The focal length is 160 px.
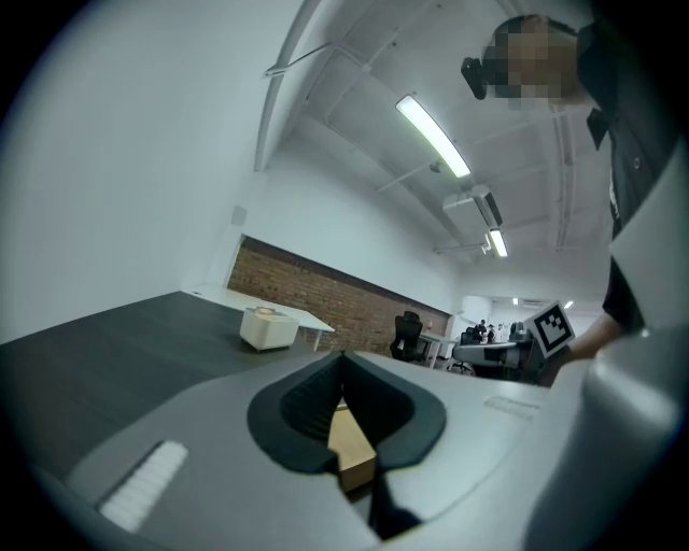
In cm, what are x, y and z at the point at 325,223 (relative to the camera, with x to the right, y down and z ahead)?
(-19.2, -67.1, 212.4)

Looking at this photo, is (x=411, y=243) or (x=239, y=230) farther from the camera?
(x=411, y=243)

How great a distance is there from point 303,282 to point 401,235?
6.476 ft

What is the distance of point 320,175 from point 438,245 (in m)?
3.079

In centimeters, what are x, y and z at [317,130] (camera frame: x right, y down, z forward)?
(-30.5, -190.7, 175.5)

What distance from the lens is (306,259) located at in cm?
212.9

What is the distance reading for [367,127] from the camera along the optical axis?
1686 millimetres

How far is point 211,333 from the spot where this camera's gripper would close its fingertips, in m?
0.621

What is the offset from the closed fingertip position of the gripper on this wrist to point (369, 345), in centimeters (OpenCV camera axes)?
(50.5, 120.1, 253.2)

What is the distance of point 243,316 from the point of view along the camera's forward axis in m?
0.539

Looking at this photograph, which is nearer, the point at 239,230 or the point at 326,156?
the point at 239,230

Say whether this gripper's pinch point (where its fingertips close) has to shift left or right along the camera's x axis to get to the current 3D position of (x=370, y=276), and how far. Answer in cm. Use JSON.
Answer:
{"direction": "right", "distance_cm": 47.4}

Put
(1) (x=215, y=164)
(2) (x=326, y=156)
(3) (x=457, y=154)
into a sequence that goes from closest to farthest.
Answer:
(1) (x=215, y=164), (3) (x=457, y=154), (2) (x=326, y=156)

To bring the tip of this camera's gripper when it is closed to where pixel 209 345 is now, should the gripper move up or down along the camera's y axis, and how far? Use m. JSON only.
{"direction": "down", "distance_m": 0.170}

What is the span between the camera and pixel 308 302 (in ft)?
6.999

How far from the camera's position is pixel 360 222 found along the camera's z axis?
2405 mm

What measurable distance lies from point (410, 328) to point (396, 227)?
1.761 metres

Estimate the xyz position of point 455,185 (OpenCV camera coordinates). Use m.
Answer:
(1.827, -1.385, 2.069)

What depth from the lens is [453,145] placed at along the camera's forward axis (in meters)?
1.206

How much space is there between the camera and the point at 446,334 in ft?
13.113

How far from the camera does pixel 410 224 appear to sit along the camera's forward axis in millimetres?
3037

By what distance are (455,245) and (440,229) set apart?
645 millimetres

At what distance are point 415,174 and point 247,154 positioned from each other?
7.667ft

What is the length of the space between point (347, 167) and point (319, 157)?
1.564 feet

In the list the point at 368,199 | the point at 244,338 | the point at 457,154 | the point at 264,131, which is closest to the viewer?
the point at 244,338

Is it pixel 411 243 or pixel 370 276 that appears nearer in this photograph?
pixel 370 276

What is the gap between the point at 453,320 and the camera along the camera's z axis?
12.959 feet
